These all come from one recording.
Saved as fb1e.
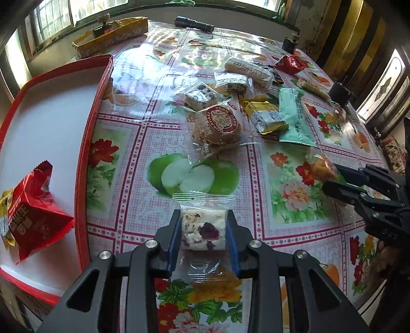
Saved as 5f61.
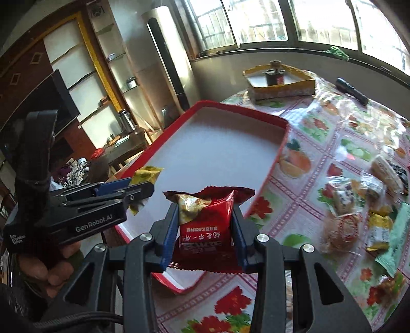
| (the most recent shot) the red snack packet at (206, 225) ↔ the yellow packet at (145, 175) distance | 12.4 cm |
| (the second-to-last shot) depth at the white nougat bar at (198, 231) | 10.7 cm |
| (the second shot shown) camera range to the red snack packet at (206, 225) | 10.0 cm |
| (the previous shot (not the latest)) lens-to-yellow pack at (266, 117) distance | 17.7 cm |
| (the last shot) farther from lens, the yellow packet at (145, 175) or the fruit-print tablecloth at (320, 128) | the fruit-print tablecloth |
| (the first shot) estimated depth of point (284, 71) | 29.5 cm |
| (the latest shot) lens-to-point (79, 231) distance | 7.9 cm |
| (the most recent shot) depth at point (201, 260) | 10.0 cm |
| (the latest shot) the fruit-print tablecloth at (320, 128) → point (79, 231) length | 40.7 cm |
